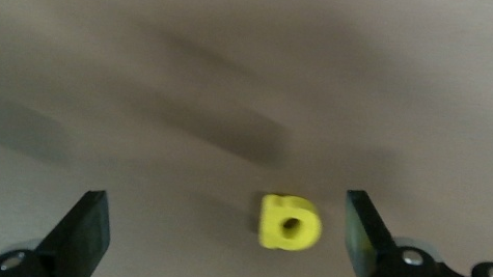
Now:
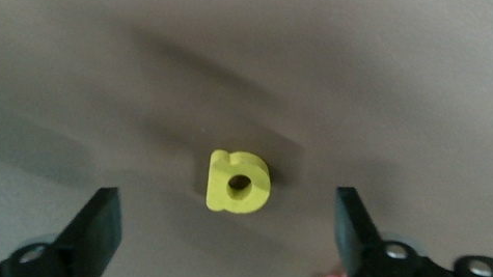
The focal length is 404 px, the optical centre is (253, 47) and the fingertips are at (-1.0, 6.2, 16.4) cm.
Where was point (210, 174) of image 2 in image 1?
[263, 216]
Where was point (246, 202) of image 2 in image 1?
[296, 241]
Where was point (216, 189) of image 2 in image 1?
[269, 229]
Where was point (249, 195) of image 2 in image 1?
[299, 234]
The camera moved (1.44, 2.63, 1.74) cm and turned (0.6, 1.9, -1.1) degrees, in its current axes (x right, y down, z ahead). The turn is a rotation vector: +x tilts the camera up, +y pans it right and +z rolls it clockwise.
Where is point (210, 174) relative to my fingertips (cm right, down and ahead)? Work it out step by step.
In image 1: (263, 216)
Lens distortion: small
Corrected for the turn = (263, 216) rotated by (-0.6, -1.9, 1.1) degrees = (246, 221)
Shift in y = 221 − 174 = 47 px
Pixels from centre = 221 − 47 = 174 px
Depth = (focal length × move down − pixels from centre × move ahead) ÷ shift = (404 × 2.63 − 174 × 1.74) ÷ 47 = (1062.52 − 302.76) ÷ 47 = 759.76 ÷ 47 = 16.2 cm
Right of the camera = (x − centre x) × depth ÷ focal length = (210 − 253) × 16.2 ÷ 404 = -1.7 cm
Down from the camera = (y − centre y) × depth ÷ focal length = (174 − 47) × 16.2 ÷ 404 = 5.1 cm
From the fingertips = (right, down, depth) − fingertips = (-1.7, 5.1, 16.2) − (-1.0, 6.2, 16.4) = (-0.7, -1.1, -0.2) cm
Between the fingers? maybe
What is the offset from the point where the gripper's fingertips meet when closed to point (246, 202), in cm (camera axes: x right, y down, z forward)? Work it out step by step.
In image 1: (296, 241)
Lens distortion: small
Corrected for the turn = (296, 241) rotated by (-0.6, -1.9, 1.1) degrees = (279, 246)
Shift in y = 246 − 202 = 44 px
Pixels from centre = 246 − 47 = 199 px
Depth = (focal length × move down − pixels from centre × move ahead) ÷ shift = (404 × 2.63 − 199 × 1.74) ÷ 44 = (1062.52 − 346.26) ÷ 44 = 716.26 ÷ 44 = 16.3 cm
Right of the camera = (x − centre x) × depth ÷ focal length = (246 − 253) × 16.3 ÷ 404 = -0.3 cm
Down from the camera = (y − centre y) × depth ÷ focal length = (202 − 47) × 16.3 ÷ 404 = 6.3 cm
From the fingertips = (right, down, depth) − fingertips = (-0.3, 6.3, 16.3) − (-1.0, 6.2, 16.4) = (0.7, 0.1, -0.1) cm
Between the fingers? yes
